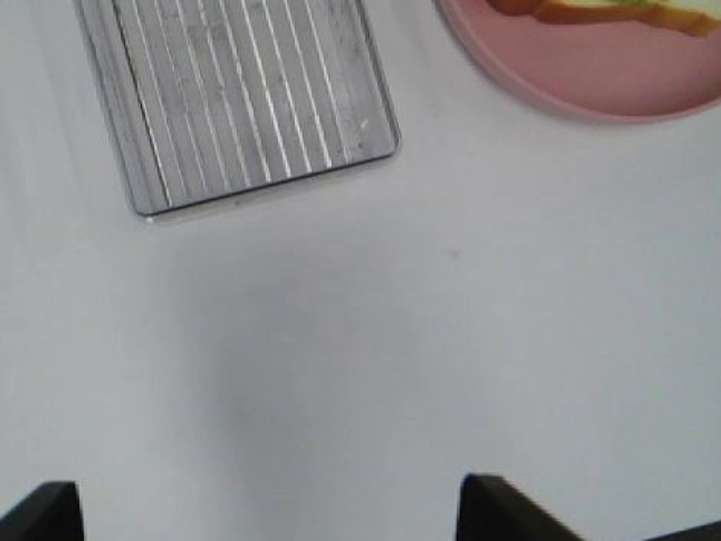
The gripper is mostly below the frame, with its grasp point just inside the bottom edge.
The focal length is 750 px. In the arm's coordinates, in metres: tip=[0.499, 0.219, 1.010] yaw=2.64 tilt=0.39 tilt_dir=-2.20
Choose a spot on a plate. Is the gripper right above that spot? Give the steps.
Plate: pixel (614, 72)
Spot straight below the gripper: (228, 403)
Error right in the image ≈ 0.206 m
Error up in the image ≈ 0.182 m
Image right, in the arm's axes = (cos(yaw), sin(yaw)) = (cos(2.64), sin(2.64)) = (-0.877, 0.481)
Image up, in the arm's axes = (-sin(yaw), cos(yaw)) = (-0.481, -0.877)
Move = error right * image right + error up * image up = 0.206 * (-0.877, 0.481) + 0.182 * (-0.481, -0.877) = (-0.268, -0.061) m
New position = tip + move = (0.499, 0.219) + (-0.268, -0.061) = (0.231, 0.158) m
Distance to move = sqrt((-0.268)^2 + (-0.061)^2) = 0.275 m
Lined up (within 0.02 m)? 0.275 >= 0.02, so no
